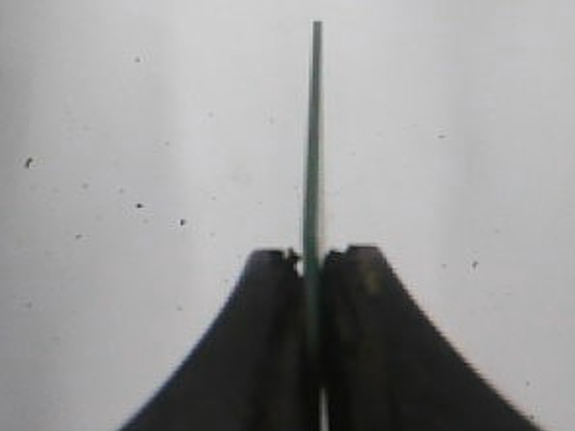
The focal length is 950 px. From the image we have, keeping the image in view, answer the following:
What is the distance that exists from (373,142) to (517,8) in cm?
7.0

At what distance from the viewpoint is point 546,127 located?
0.31 m

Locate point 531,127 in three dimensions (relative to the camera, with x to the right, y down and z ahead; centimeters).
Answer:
(8.0, -2.9, 30.8)

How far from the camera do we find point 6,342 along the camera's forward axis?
0.934 feet

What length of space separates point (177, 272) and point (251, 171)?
3.8 centimetres

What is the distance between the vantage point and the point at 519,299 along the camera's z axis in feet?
0.97

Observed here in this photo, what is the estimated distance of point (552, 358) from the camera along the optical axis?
11.51 inches

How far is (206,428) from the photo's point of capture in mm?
82

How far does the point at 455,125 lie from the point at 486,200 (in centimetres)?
2.6

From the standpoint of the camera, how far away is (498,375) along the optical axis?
29.0 cm

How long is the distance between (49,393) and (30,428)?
0.01m

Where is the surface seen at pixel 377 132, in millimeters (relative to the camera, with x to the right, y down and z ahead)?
(29, -26, 305)

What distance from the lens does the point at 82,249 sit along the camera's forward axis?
29.2cm

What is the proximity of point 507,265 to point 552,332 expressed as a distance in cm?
2.4

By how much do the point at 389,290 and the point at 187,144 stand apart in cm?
19.9

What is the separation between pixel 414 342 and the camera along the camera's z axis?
9.7 centimetres

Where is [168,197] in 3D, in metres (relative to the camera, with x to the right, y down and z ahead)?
(-0.037, -0.006, 0.297)

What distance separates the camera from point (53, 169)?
0.30 meters
